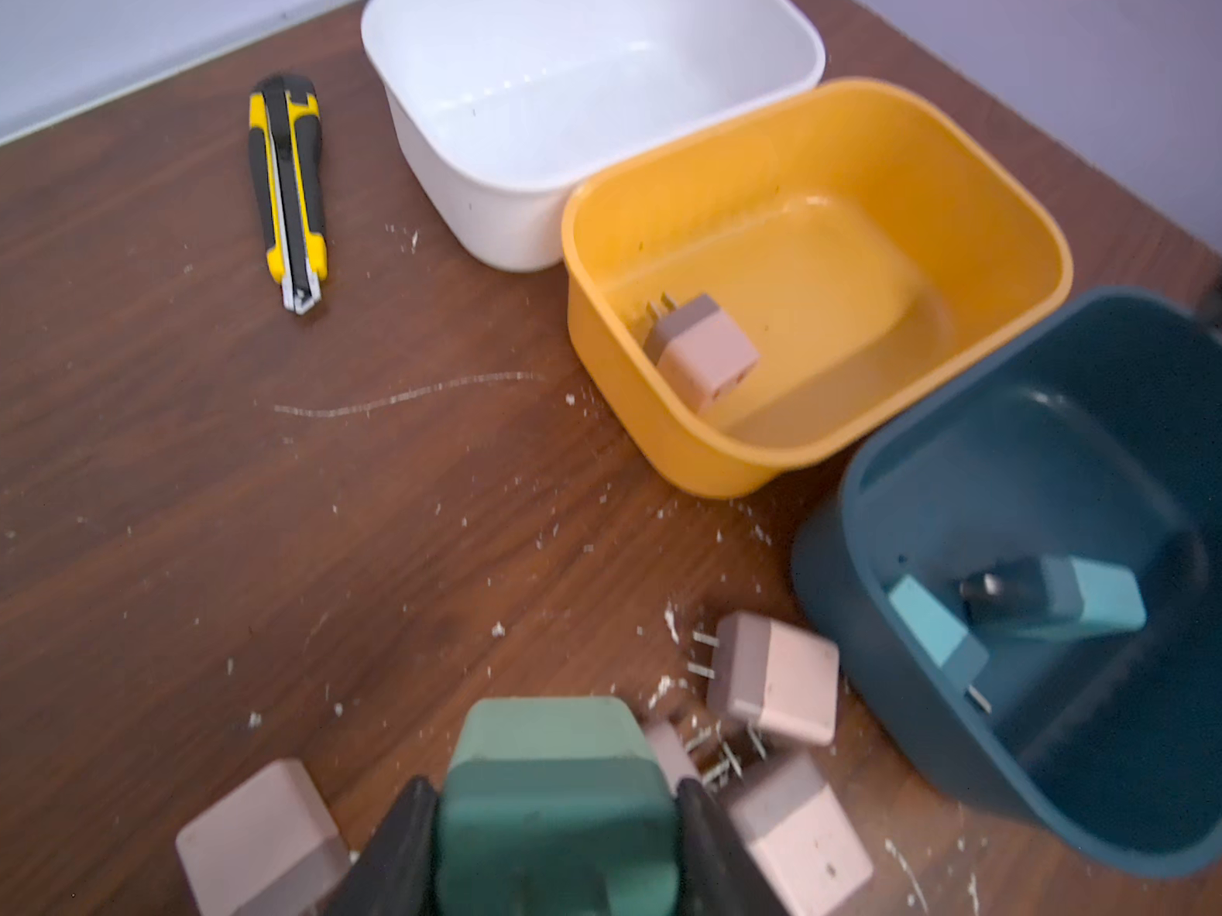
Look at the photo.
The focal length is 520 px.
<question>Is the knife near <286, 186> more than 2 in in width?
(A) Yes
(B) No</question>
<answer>B</answer>
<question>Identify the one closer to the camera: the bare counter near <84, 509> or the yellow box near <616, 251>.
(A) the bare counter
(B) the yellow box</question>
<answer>A</answer>
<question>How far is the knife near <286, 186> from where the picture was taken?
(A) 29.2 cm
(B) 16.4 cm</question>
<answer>A</answer>
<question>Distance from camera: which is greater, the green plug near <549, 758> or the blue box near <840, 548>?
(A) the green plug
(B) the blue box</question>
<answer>B</answer>
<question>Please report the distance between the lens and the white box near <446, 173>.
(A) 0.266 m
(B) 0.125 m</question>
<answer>A</answer>
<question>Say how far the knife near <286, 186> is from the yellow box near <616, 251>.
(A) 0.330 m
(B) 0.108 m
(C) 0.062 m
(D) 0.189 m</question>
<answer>D</answer>
